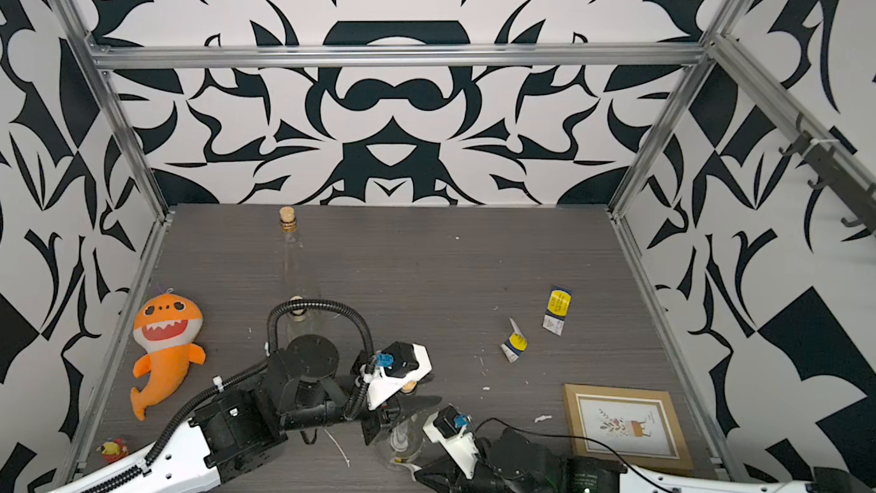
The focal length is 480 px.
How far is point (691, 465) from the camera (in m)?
0.82
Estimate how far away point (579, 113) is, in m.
1.07
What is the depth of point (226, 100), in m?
1.03
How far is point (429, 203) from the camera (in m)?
1.25
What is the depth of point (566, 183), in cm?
122.2
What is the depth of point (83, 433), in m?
0.92
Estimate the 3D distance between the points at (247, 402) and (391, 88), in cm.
73.3
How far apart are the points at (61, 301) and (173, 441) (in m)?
0.56
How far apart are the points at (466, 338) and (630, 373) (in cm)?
32.3
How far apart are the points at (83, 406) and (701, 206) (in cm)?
128.9
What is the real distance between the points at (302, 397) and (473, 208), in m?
0.88
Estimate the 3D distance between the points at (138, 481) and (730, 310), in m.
1.00
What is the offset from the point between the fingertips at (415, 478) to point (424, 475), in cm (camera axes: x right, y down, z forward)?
1.1, -1.2, -1.9
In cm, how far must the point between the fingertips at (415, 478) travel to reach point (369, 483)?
12.0
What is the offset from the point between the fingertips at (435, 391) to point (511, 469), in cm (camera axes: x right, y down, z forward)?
8.3, 7.8, -5.3
